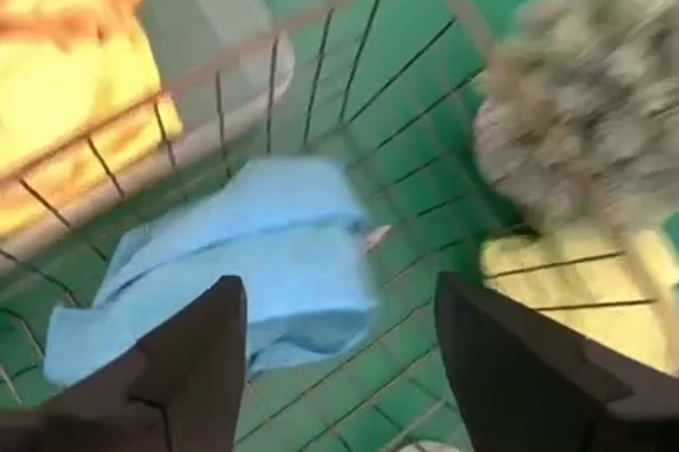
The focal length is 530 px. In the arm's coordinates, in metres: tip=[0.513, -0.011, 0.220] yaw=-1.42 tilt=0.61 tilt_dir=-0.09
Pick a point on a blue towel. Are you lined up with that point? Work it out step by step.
Blue towel: at (273, 232)
Spot straight below the gripper: (244, 328)
Gap right in the image ~ 0.008 m
Gap up in the image ~ 0.046 m
Image right, in the arm's axes = (cos(yaw), sin(yaw)) = (cos(-1.42), sin(-1.42)) = (0.150, -0.989)
Image up, in the arm's axes = (-sin(yaw), cos(yaw)) = (0.989, 0.150)
Move = gap right * image right + gap up * image up = 0.008 * (0.150, -0.989) + 0.046 * (0.989, 0.150) = (0.047, -0.001) m
New position = tip + move = (0.513, -0.011) + (0.047, -0.001) = (0.560, -0.012) m
Distance to move = sqrt(0.047**2 + (-0.001)**2) = 0.047 m
Lined up (within 0.02 m)? 0.047 >= 0.02, so no
